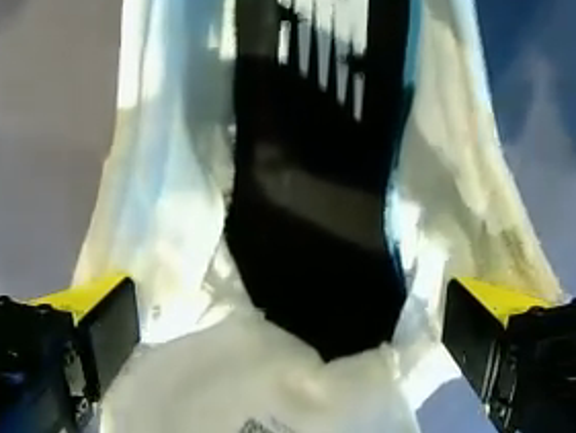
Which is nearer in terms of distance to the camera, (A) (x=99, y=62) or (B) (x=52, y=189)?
(A) (x=99, y=62)

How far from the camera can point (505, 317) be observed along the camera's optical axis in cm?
8.3

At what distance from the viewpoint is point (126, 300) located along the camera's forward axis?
0.351ft

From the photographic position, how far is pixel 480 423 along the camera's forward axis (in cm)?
30.8

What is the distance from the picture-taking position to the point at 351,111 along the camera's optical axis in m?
0.13

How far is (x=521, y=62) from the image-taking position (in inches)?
6.00

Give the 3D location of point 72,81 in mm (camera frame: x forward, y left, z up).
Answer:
(177, 101, 59)

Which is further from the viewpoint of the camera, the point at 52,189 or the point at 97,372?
the point at 52,189

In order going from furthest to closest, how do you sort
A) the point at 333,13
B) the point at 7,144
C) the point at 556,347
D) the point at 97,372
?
1. the point at 7,144
2. the point at 333,13
3. the point at 97,372
4. the point at 556,347

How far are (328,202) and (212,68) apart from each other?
0.06 m

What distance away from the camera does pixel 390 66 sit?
4.49 inches

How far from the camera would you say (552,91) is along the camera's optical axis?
15.7 cm

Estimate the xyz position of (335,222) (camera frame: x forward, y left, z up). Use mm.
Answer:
(149, -16, -2)

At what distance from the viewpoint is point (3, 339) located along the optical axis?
0.07 metres

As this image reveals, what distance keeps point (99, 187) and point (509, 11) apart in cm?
20.8

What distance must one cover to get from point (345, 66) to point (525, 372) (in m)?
0.10

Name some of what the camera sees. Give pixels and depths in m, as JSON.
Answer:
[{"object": "black insole", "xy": [316, 93], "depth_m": 0.130}]

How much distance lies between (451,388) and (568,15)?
9.77 inches
